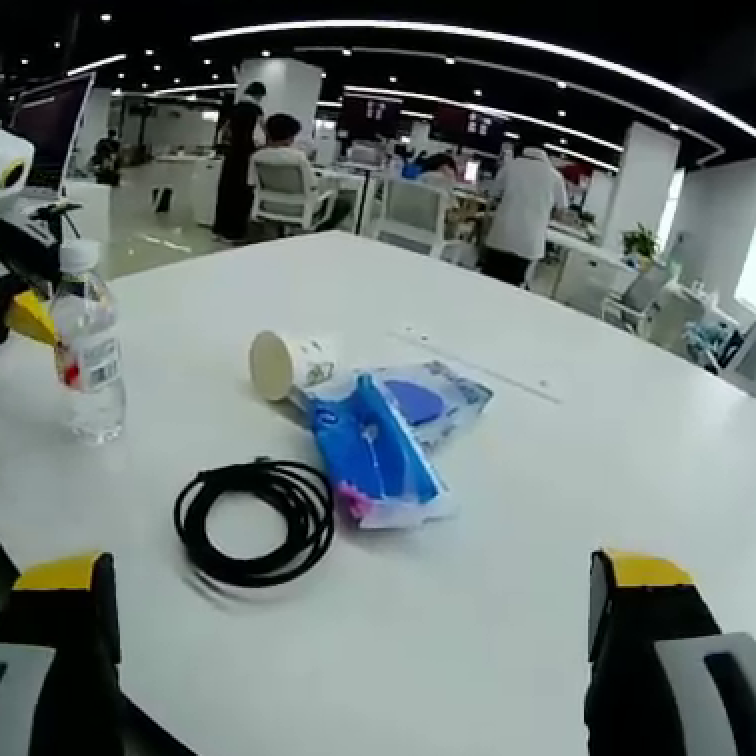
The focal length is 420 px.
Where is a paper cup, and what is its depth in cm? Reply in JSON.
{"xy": [287, 363], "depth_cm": 41.2}
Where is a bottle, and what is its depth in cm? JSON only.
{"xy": [83, 309], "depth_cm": 27.0}
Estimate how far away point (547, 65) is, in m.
3.669
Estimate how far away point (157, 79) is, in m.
4.735
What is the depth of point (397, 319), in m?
0.713
